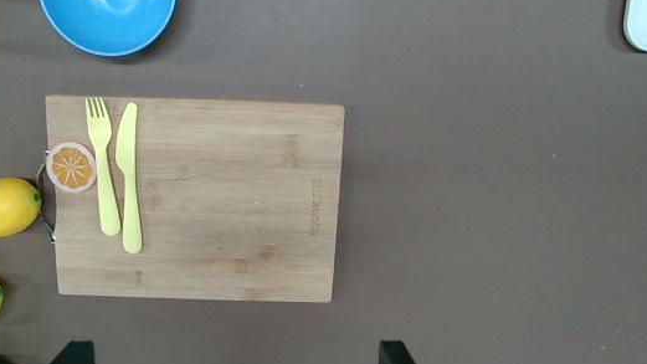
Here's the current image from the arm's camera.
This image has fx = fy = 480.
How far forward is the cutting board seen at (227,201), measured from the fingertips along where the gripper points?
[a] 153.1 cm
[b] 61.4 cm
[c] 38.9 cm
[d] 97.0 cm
[c] 38.9 cm
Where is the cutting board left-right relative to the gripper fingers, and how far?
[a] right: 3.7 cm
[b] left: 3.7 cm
[b] left: 3.7 cm
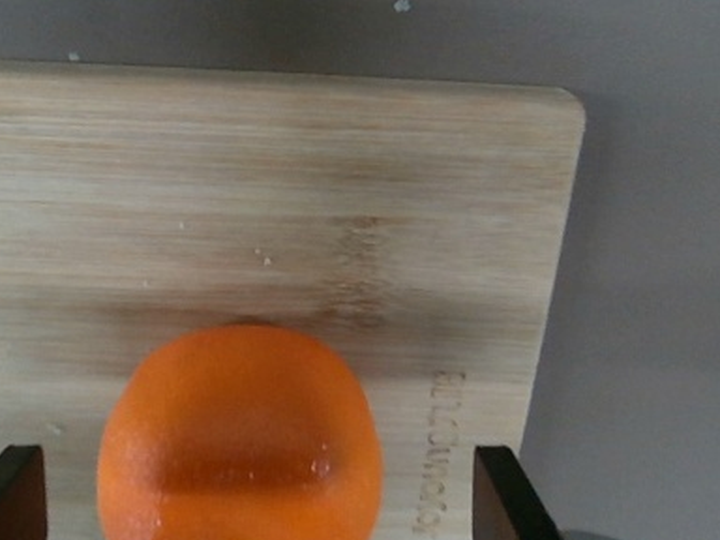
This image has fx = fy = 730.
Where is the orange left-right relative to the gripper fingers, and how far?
Left: 0.5 cm
